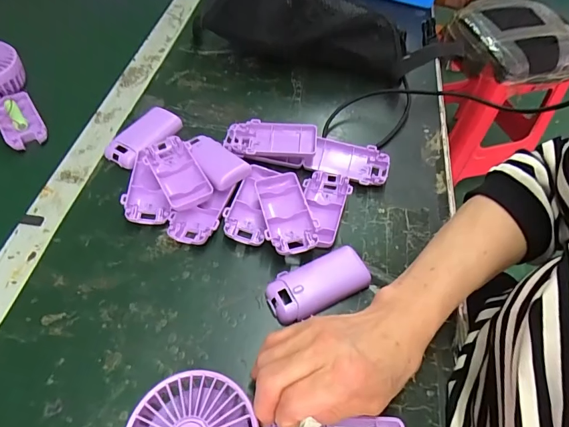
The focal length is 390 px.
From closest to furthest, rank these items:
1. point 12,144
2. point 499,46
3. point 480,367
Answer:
point 480,367 → point 12,144 → point 499,46

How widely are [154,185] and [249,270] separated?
5.50 inches

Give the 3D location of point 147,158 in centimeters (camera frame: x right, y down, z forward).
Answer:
(-14.7, -5.8, 41.5)

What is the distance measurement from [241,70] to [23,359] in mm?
449

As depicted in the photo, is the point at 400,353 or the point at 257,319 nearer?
the point at 400,353

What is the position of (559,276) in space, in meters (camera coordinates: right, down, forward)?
(0.164, 0.037, 0.231)

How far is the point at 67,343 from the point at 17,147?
27.0 centimetres

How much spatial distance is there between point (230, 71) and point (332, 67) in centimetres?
15.0

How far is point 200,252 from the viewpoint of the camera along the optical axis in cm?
37.8

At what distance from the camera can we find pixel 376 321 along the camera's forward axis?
0.272 metres

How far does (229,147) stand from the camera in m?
0.442

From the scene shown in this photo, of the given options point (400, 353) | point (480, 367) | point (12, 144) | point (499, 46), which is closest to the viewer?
point (400, 353)

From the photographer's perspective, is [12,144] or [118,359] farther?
[12,144]

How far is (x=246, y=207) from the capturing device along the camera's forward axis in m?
0.401

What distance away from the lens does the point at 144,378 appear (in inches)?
12.09

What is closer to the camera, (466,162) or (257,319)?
(257,319)

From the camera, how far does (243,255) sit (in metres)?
0.378

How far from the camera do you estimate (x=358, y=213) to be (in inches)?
16.40

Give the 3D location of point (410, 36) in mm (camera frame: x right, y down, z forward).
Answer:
(193, -273, 598)

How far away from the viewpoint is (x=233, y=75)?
56.7 cm

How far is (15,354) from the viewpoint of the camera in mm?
314

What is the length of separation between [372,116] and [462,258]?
0.282 meters

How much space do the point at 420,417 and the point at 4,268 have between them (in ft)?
1.261
